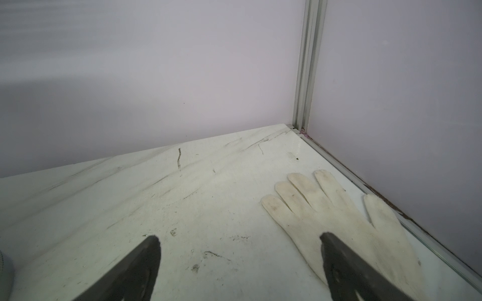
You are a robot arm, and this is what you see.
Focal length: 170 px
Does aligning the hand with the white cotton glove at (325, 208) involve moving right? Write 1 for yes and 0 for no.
1

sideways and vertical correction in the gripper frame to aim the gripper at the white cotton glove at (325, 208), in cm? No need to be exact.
12 cm to the right, 9 cm down

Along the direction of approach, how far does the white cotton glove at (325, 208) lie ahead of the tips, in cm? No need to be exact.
11 cm

